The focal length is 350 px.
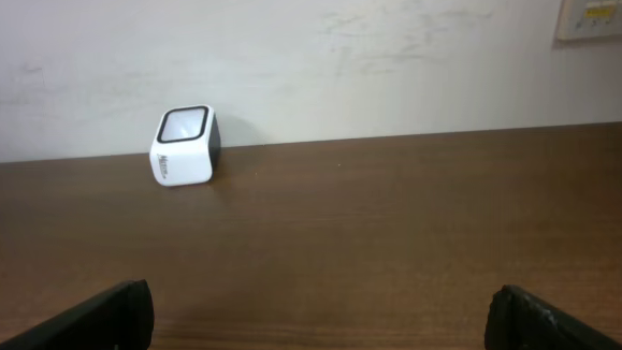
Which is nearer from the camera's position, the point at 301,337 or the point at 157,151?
the point at 301,337

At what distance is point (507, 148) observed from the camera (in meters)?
0.54

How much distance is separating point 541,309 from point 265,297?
28.2 cm

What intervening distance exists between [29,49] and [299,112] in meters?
0.47

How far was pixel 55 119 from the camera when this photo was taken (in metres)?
0.66

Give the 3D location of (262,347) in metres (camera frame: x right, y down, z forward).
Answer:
(-0.039, 0.139, 0.281)

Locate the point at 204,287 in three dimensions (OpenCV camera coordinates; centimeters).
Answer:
(-10.5, 11.1, 34.6)

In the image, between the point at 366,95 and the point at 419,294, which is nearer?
the point at 419,294

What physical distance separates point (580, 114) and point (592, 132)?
0.04 metres

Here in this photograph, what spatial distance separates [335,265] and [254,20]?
1.324 ft

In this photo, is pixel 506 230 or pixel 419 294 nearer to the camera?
pixel 419 294

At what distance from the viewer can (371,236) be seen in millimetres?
387

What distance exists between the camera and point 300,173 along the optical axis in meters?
0.54

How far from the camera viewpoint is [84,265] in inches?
15.55

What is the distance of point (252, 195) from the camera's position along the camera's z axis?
493 millimetres

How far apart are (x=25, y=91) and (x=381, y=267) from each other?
703 millimetres

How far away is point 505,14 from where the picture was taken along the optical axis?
521 millimetres

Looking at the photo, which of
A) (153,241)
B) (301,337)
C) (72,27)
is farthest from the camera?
(72,27)

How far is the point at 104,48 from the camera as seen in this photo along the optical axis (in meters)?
0.59

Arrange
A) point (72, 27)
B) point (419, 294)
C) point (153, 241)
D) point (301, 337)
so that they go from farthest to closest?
point (72, 27), point (153, 241), point (419, 294), point (301, 337)

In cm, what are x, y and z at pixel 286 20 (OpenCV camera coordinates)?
(-3.8, -24.1, 54.5)

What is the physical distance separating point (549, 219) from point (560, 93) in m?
0.31

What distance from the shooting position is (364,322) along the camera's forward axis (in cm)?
29.1
